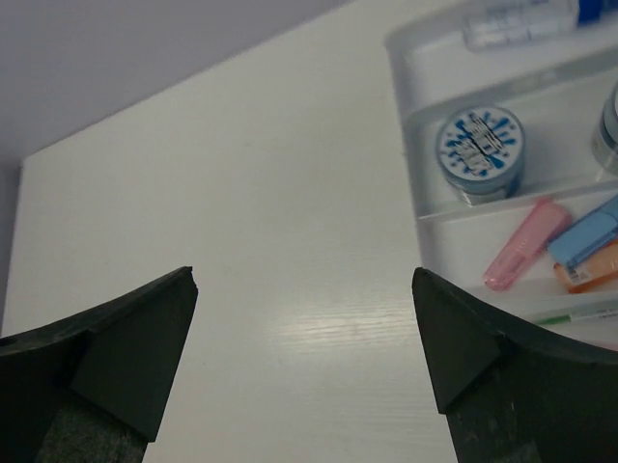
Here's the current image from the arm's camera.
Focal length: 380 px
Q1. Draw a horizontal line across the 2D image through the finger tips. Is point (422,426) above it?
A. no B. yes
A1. A

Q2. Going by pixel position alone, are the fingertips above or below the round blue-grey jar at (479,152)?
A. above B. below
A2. B

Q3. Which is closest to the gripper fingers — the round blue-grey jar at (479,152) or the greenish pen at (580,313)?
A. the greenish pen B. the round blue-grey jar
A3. B

